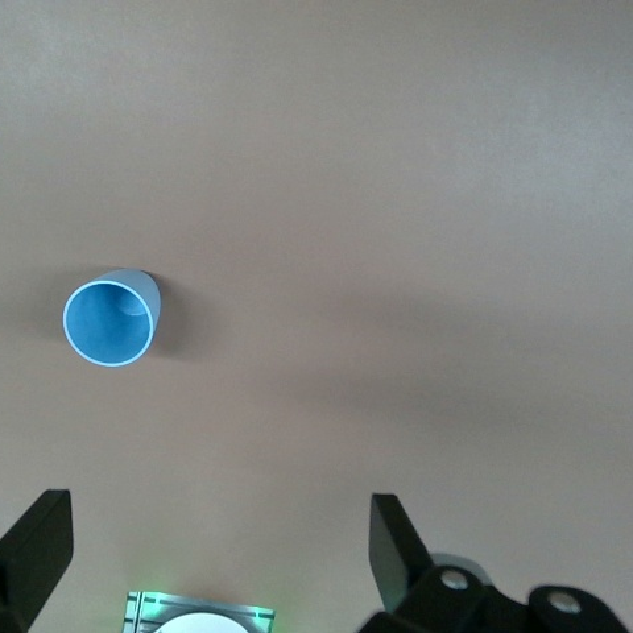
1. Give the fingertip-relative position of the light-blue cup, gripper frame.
13.7 cm left, then 2.1 cm up, then 36.5 cm forward
